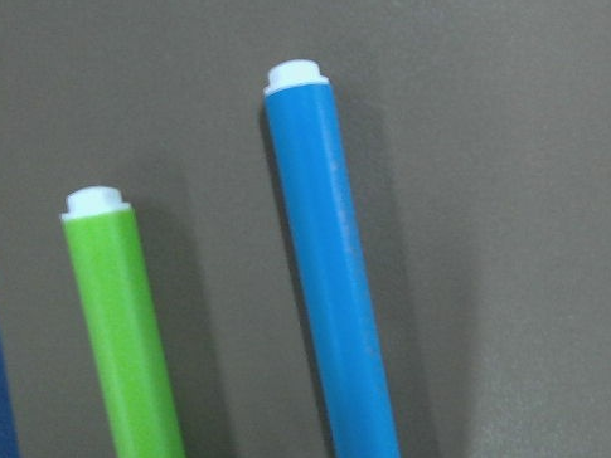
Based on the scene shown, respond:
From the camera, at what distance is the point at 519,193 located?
0.475 ft

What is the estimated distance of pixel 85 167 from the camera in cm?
14.5

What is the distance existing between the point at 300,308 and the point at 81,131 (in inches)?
2.73

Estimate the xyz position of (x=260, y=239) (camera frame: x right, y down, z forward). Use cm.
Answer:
(-1.1, 0.3, 14.6)

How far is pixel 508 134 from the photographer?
0.472 ft

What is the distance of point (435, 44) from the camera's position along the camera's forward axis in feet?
0.467

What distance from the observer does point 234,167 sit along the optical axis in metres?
0.145

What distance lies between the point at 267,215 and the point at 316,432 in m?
0.057

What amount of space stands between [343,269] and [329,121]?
0.034 m

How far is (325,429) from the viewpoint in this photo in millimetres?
149

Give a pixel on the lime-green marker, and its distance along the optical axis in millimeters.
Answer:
[135, 369], 134 millimeters

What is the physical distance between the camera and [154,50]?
0.143 meters

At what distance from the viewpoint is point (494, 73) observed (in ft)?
0.468

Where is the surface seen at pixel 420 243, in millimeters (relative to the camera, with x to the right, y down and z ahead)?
(29, 4, 146)

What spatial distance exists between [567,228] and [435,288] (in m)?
0.037
